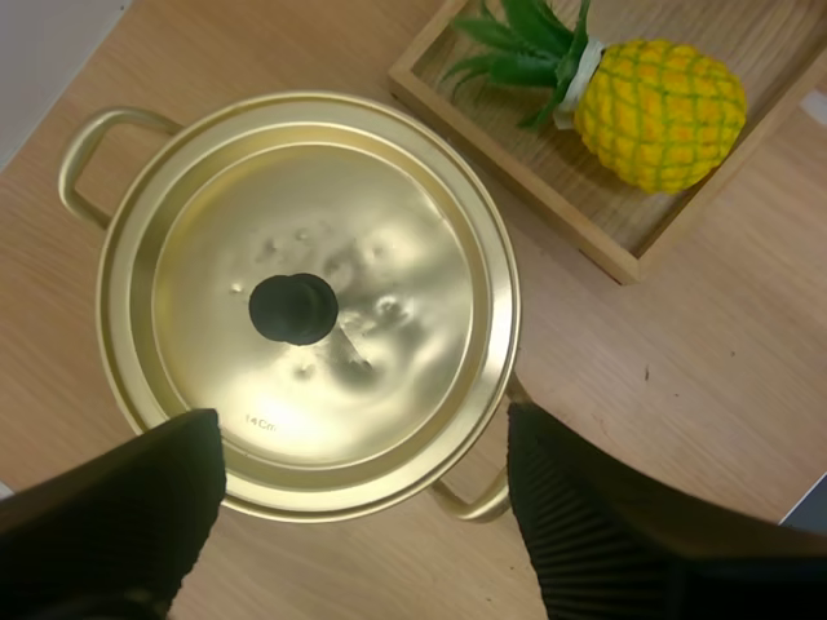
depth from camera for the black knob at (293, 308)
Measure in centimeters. It's 17.3 cm away.
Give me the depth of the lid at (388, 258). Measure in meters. Its depth is about 0.199 m.
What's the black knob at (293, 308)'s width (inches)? About 1.3 in.
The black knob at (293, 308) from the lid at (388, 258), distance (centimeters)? About 4.4 cm apart.
